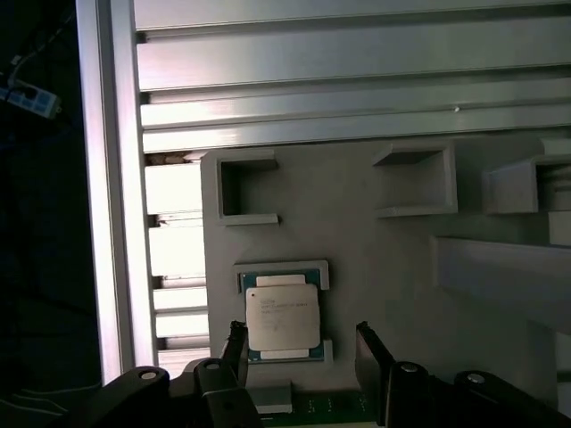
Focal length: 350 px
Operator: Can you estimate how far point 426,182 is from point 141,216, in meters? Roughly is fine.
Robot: about 0.18 m
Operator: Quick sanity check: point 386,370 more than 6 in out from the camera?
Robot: no
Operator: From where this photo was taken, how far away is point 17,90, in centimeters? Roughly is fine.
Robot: about 105 cm
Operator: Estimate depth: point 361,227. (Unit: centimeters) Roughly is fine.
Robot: about 22 cm
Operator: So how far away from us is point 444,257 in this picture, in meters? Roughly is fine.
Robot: about 0.21 m
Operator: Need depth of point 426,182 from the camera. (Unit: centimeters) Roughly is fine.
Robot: about 21 cm
